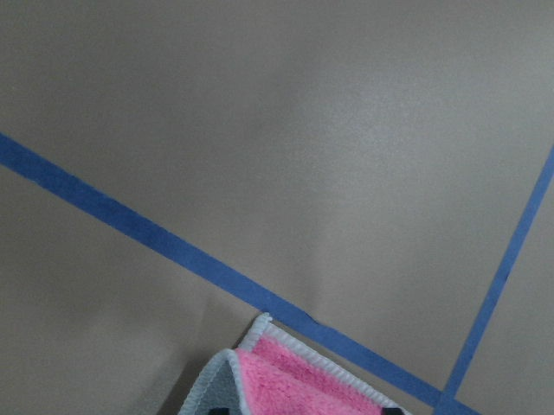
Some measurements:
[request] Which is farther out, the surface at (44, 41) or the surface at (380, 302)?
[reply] surface at (380, 302)
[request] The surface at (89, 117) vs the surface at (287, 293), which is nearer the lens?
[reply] surface at (89, 117)
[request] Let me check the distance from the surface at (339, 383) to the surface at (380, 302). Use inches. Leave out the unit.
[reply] 1.8
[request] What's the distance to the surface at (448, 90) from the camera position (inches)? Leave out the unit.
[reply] 8.8
